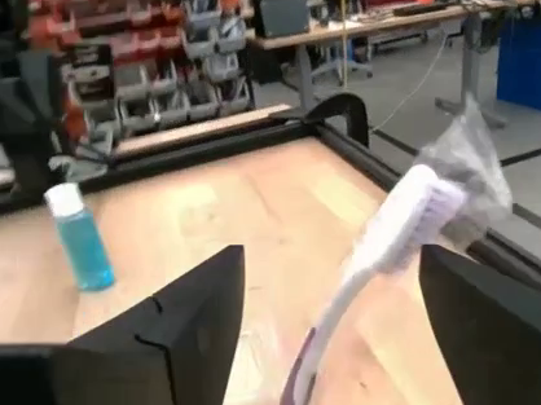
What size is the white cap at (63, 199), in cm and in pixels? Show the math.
Actual size ~ 2.5 cm
Edge pixels: (58, 186), (70, 214)
Size in the image = sqrt((70 - 58)**2 + (214 - 186)**2) = 30 px
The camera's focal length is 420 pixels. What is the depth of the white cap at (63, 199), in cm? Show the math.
Depth = focal length * actual size / size in the image = 420 * 2.5 / 30 = 35.0 cm
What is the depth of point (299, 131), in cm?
59.3
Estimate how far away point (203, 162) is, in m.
0.56
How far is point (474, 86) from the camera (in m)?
2.83
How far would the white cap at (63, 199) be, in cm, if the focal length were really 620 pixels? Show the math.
Depth = focal length * actual size / size in the image = 620 * 2.5 / 30 = 51.7 cm
